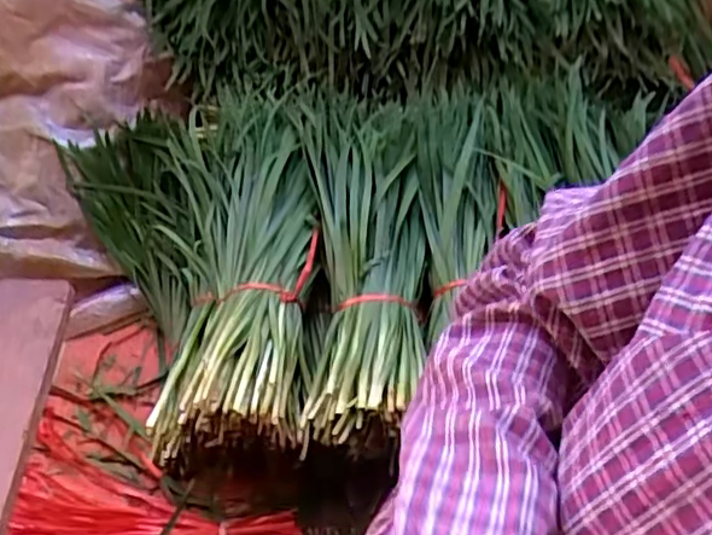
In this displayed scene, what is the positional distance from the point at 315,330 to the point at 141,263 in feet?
1.236

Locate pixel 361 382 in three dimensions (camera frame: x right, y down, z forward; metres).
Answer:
(0.005, 0.104, 0.648)

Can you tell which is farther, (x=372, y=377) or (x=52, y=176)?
(x=52, y=176)

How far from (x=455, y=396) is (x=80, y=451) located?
2.237ft

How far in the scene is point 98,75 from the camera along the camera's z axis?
1201 mm

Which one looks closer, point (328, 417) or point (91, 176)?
point (328, 417)

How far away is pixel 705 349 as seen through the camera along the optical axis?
210mm

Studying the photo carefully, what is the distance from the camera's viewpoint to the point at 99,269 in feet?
3.366

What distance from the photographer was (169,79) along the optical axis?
1241 millimetres

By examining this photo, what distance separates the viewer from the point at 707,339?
211mm

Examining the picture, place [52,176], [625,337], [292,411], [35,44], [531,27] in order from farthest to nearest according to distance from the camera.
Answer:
[35,44]
[52,176]
[531,27]
[292,411]
[625,337]

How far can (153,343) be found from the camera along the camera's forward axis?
0.985m

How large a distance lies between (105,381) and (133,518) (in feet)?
0.763

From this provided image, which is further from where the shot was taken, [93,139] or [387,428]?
[93,139]

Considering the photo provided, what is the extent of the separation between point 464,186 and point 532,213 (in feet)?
0.322

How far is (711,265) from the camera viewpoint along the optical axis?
22.3 cm

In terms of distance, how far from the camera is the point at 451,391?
0.320 meters

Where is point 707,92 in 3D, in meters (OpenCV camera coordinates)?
(0.122, -0.061, 0.248)

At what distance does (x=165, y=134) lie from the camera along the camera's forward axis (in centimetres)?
109.9

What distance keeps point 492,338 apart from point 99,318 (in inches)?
31.18

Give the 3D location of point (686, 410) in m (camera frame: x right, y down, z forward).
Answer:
(0.098, 0.042, 0.211)

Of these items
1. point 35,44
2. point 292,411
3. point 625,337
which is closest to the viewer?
point 625,337

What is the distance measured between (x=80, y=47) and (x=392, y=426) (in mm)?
933
